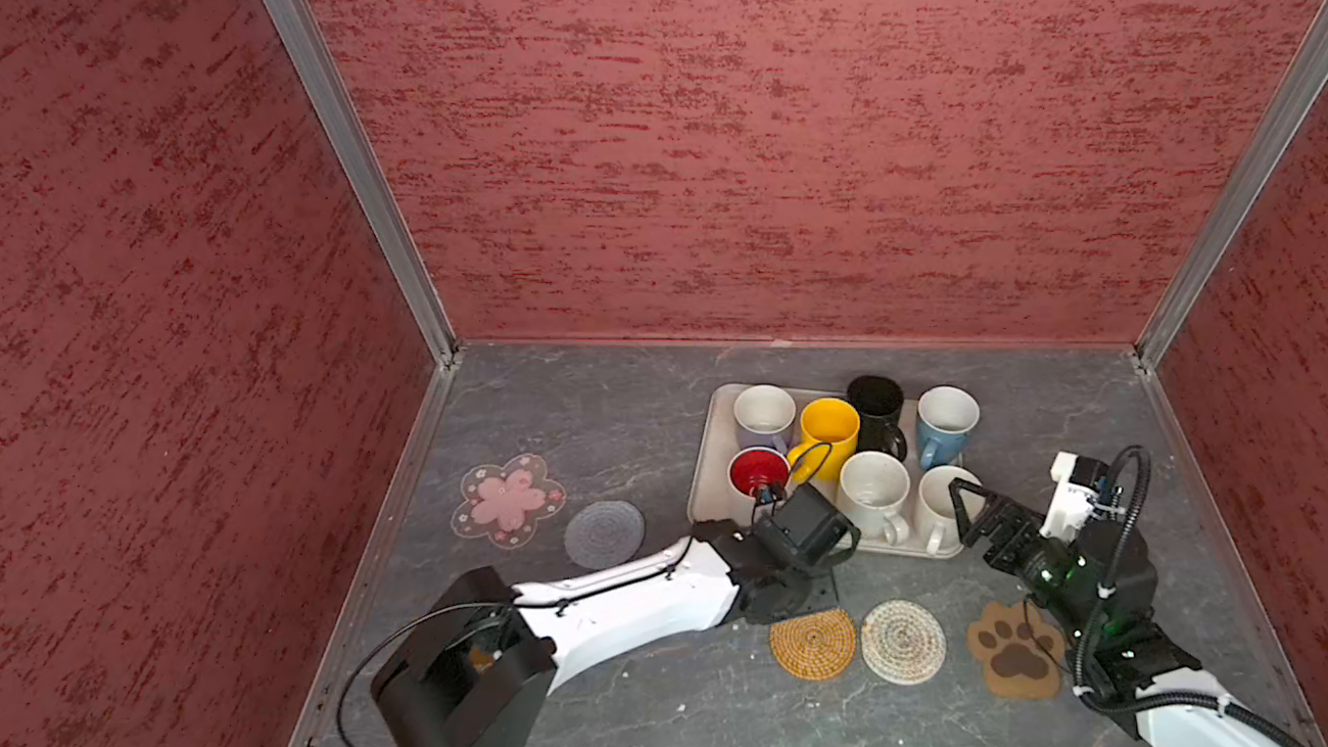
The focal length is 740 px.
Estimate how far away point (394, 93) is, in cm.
94.3
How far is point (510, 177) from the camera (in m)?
1.028
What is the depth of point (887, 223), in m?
1.077
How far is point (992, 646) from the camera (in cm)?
91.1
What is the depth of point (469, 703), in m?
0.454
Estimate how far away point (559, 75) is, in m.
0.914
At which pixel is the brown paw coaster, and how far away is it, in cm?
(1017, 651), 90.5 cm
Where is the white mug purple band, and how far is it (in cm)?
(763, 415), 109.6 cm
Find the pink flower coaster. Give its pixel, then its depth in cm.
(504, 505), 104.9 cm
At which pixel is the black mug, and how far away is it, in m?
(876, 399), 1.038 m
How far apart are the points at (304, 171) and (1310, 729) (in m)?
1.401
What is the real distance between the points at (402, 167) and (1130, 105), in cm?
96.9
